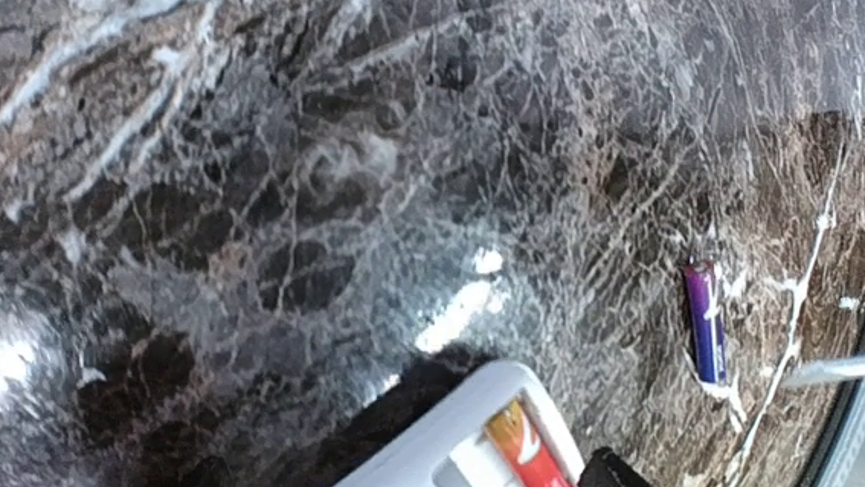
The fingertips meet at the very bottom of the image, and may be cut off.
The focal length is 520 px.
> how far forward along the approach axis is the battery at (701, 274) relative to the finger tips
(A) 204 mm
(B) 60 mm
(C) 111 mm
(B)
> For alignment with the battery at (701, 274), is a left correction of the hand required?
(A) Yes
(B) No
(B)
